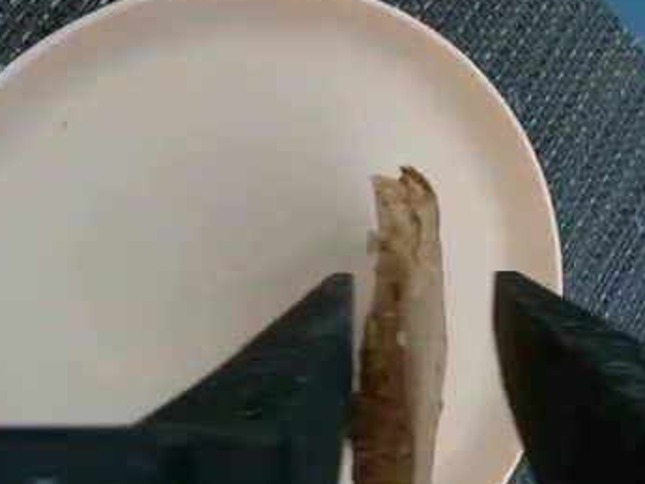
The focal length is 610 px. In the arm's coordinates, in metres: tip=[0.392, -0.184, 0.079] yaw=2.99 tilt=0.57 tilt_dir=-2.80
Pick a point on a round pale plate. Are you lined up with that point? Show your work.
Round pale plate: pixel (135, 200)
Where the gripper would land: (290, 245)
Offset right in the picture ≈ -0.040 m
Offset up in the picture ≈ 0.014 m
Picture right, in the arm's axes = (cos(yaw), sin(yaw)) = (cos(2.99), sin(2.99)) = (-0.989, 0.151)
Picture up, in the arm's axes = (-sin(yaw), cos(yaw)) = (-0.151, -0.989)
Move = offset right * picture right + offset up * picture up = -0.040 * (-0.989, 0.151) + 0.014 * (-0.151, -0.989) = (0.037, -0.020) m
New position = tip + move = (0.392, -0.184) + (0.037, -0.020) = (0.429, -0.204) m
Distance to move = sqrt(0.037^2 + (-0.020)^2) = 0.042 m
Lined up (within 0.02 m)? 0.042 >= 0.02, so no
